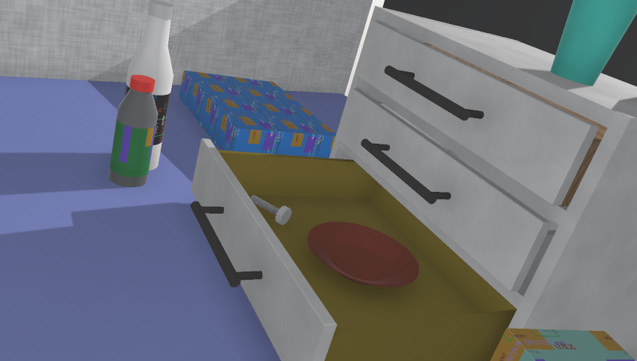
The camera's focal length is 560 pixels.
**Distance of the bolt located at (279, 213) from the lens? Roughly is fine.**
28 inches

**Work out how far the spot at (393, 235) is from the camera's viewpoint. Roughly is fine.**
31 inches

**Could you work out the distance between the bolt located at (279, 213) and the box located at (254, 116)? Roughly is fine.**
12 inches

